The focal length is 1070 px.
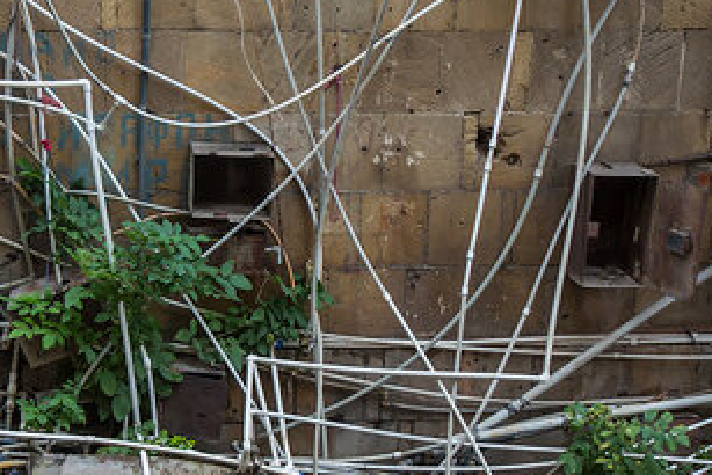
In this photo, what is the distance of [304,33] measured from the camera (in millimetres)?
6372

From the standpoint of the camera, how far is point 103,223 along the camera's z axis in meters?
5.92

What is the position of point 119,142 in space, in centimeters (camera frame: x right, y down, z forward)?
(-141, -57, 631)

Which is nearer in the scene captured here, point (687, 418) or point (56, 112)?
point (56, 112)

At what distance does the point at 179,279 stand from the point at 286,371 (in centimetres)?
112

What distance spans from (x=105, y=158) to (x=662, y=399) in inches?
152

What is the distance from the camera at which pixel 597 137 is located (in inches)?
269

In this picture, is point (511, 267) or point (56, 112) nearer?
point (56, 112)

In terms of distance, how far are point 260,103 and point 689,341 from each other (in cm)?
316

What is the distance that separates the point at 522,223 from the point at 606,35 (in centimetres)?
123

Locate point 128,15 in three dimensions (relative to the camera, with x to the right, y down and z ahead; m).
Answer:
(-1.32, -1.30, 6.18)

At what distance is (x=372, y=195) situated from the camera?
21.7ft

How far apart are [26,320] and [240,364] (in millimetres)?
1279

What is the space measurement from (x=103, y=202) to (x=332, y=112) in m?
1.55

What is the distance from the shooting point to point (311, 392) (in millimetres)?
6709

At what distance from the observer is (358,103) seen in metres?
6.50

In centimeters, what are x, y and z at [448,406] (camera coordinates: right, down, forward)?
(58, 106, 679)

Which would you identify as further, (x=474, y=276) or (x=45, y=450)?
(x=474, y=276)

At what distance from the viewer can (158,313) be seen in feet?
21.3

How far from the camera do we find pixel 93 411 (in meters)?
6.30

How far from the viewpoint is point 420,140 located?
662cm
